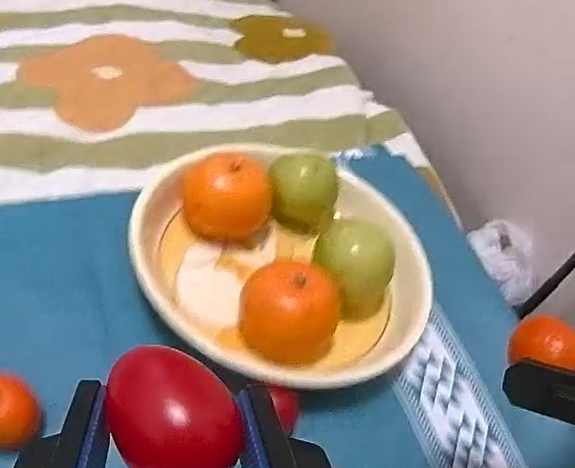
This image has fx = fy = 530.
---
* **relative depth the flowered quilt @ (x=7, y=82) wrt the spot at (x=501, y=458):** 41.6 cm
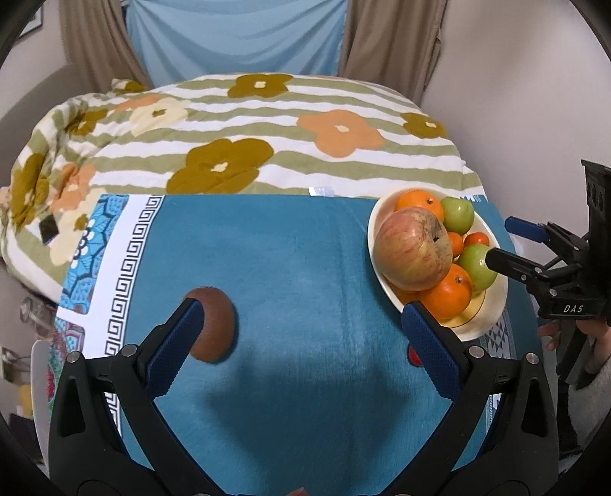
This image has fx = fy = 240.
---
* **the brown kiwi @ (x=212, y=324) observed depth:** 16.6 cm
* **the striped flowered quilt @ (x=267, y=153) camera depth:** 61.1 cm
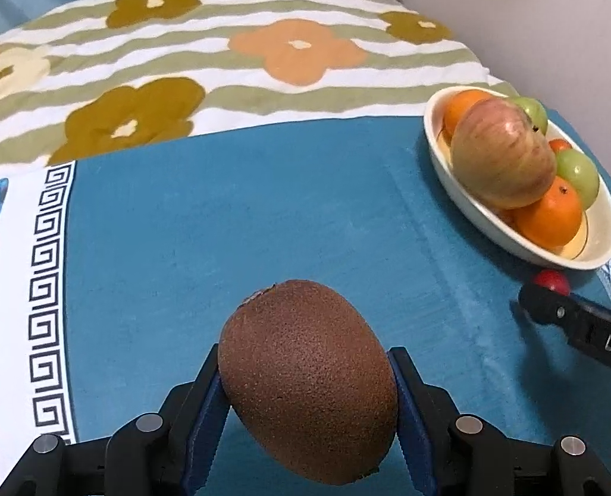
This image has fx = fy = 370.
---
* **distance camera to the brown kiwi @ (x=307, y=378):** 8.8 cm
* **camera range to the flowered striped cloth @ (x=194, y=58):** 62.8 cm
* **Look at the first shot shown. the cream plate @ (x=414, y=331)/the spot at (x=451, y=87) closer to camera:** The cream plate @ (x=414, y=331)
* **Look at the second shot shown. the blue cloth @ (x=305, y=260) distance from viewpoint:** 24.3 cm
